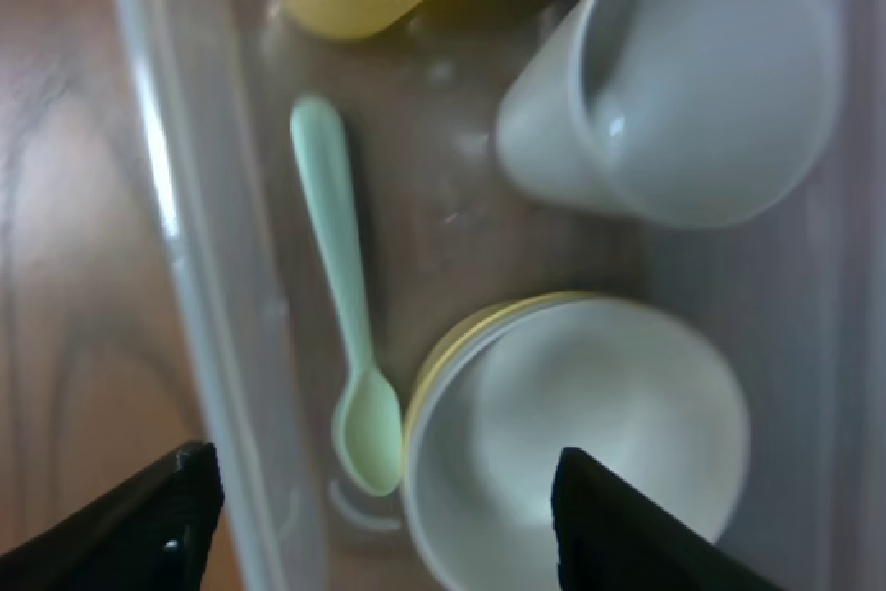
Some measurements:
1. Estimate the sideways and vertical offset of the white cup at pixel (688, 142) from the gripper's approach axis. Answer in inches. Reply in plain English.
The sideways and vertical offset from the gripper's axis to the white cup at pixel (688, 142) is 3.8 in to the right and 1.8 in up.
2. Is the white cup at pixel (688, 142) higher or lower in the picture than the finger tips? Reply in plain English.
In the picture, the white cup at pixel (688, 142) appears higher than the finger tips.
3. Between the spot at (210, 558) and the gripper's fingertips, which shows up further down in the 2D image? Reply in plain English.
In the 2D image, the spot at (210, 558) appears further down.
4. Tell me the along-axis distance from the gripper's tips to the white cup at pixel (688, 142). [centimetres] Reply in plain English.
The axial distance from the jaws to the white cup at pixel (688, 142) is 9.8 cm.
